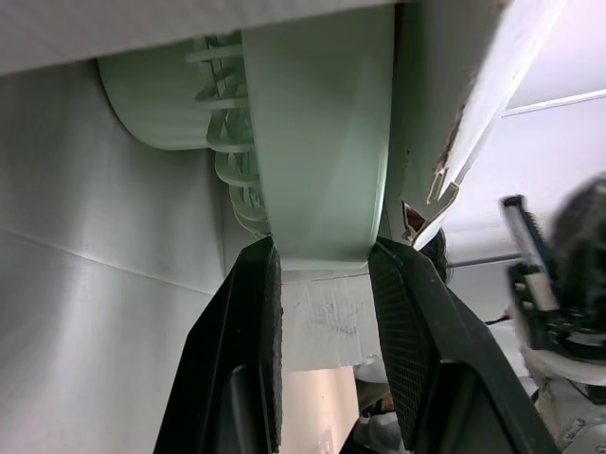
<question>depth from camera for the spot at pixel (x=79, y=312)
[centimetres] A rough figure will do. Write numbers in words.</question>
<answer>Nine centimetres</answer>
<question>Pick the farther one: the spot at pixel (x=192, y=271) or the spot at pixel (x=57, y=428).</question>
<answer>The spot at pixel (x=192, y=271)</answer>
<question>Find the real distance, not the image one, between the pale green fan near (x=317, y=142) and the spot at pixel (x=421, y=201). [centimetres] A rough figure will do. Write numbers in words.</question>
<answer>Three centimetres</answer>
